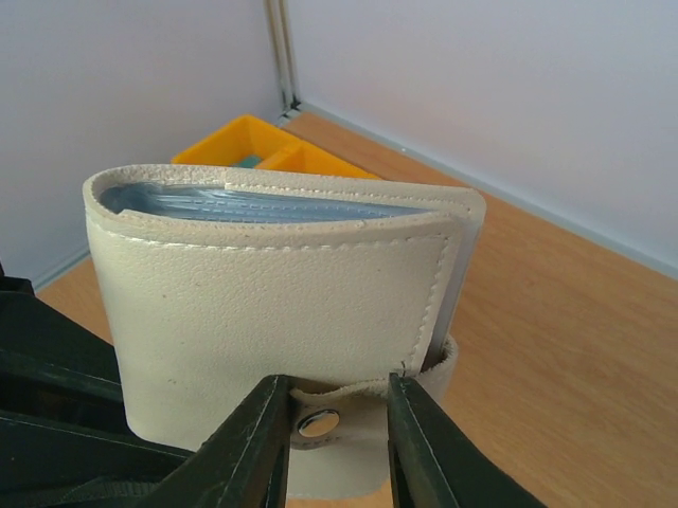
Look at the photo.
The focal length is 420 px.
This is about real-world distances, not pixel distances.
Prompt: Point 413,472 to point 72,431, how far? Reply in plain English.
Response: The straight-line distance between point 413,472 and point 72,431 is 8.0 cm.

Prompt: Point 129,486 to point 299,212, how far? Reply in plain English.
Response: The straight-line distance between point 129,486 and point 299,212 is 7.9 cm.

Prompt: Point 593,26 to point 96,259, how far? Reply in plain English.
Response: The straight-line distance between point 593,26 and point 96,259 is 51.9 cm.

Prompt: Tell me the distance from the viewpoint to point 96,259. Reply in plain English.
Response: The photo places point 96,259 at a depth of 8.1 cm.

Prompt: Please tell me whether point 654,358 or point 299,212 is farther from the camera. Reply in plain English.
Response: Between point 654,358 and point 299,212, the more distant from the lens is point 654,358.

